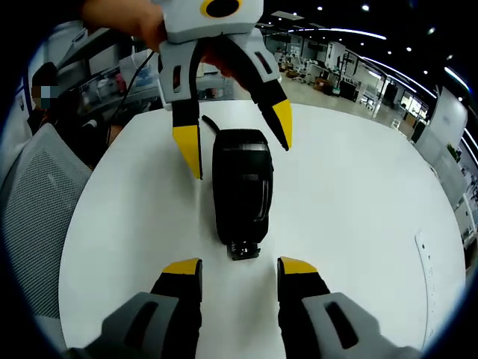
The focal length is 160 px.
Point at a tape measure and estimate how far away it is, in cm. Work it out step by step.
Pixel: (241, 191)
Opposite edges: (213, 194), (272, 194)
Apparent size = 272 - 213 = 59 px
True size: about 4.5 cm
Depth = focal length * true size / apparent size = 160 * 4.5 / 59 = 12.2 cm
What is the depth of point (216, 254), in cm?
14.0
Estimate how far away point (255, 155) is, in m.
0.111
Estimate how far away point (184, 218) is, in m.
0.163
